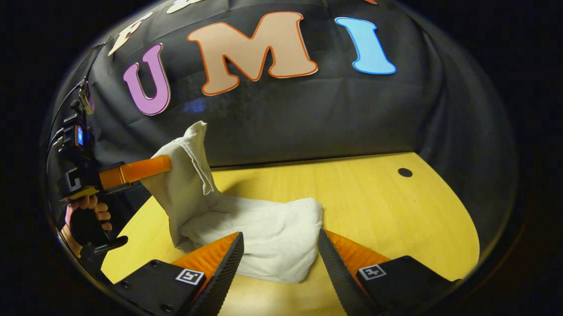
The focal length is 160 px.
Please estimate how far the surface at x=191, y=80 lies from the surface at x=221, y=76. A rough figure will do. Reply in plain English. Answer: That's roughly 11 cm.
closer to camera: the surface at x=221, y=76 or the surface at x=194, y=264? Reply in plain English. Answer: The surface at x=194, y=264, I think.
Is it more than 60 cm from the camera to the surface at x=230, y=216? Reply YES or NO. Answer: NO
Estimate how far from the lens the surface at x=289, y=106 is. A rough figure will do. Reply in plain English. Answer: Estimated at 50 cm.
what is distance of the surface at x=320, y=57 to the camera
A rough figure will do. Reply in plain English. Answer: Around 39 cm.
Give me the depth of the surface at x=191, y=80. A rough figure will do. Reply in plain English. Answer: It's about 42 cm away.
